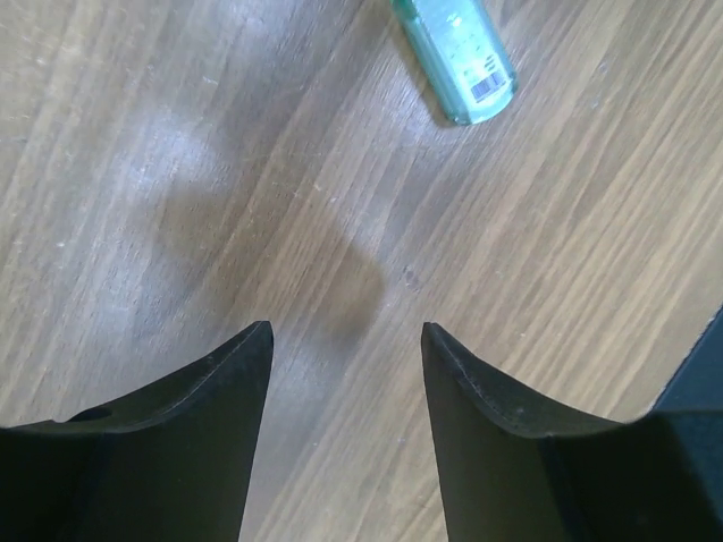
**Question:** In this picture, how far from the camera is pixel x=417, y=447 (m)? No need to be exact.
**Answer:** roughly 0.21 m

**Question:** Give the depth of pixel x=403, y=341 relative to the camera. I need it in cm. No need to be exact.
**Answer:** roughly 19 cm

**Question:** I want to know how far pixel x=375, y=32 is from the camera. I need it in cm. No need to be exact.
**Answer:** roughly 15 cm

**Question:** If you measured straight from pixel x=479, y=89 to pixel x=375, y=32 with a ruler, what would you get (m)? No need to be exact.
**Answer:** roughly 0.04 m

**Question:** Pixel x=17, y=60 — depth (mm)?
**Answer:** roughly 133 mm

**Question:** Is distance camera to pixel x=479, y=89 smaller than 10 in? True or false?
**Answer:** true

